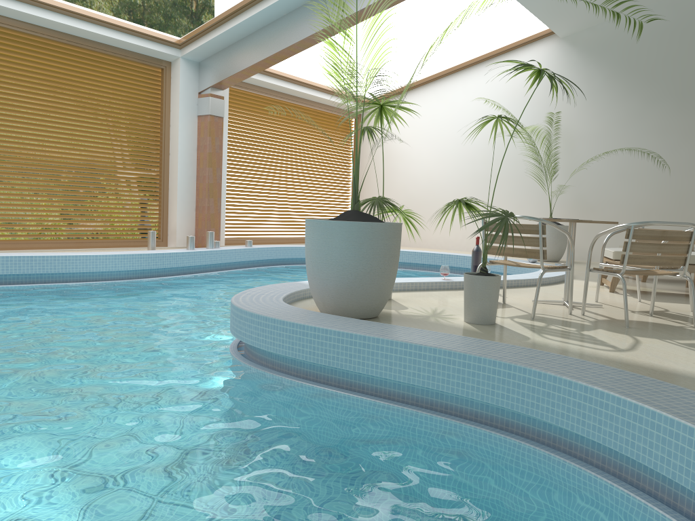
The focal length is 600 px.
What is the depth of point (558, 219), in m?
5.021
